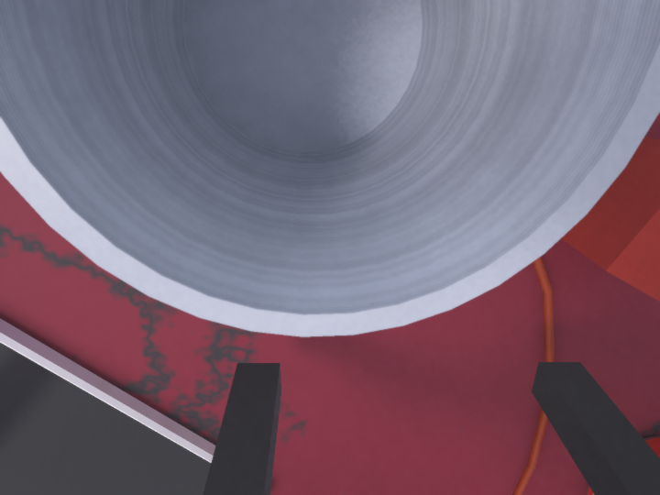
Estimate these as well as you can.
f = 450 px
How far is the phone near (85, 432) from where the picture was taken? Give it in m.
0.162 metres
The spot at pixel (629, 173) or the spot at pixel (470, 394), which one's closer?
the spot at pixel (629, 173)
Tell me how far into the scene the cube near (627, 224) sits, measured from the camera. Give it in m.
0.118 metres
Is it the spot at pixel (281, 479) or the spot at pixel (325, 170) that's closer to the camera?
the spot at pixel (325, 170)
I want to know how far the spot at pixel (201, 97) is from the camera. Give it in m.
0.114 metres
